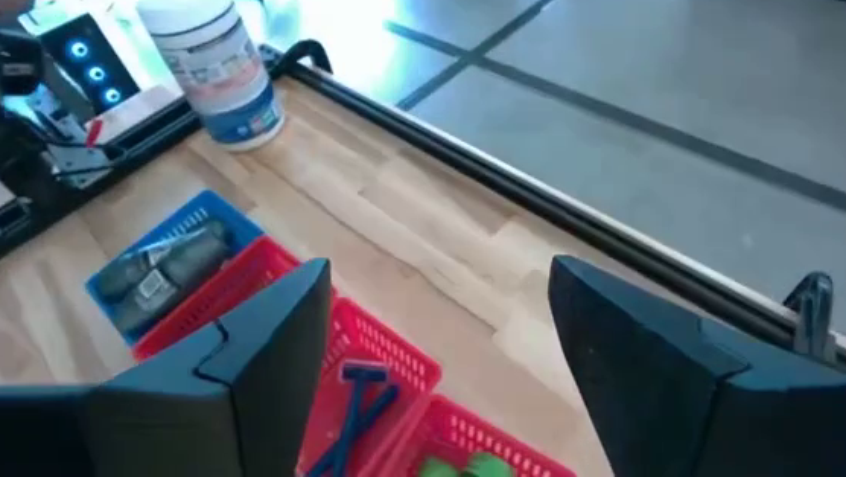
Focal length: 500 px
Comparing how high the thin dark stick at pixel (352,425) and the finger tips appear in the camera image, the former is lower.
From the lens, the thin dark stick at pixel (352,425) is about 39.1 centimetres away.
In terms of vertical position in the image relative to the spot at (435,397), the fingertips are further up.
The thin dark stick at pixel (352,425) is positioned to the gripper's left.
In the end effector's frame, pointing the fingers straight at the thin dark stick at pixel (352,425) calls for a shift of 5.3 centimetres to the left and 24.6 centimetres down.
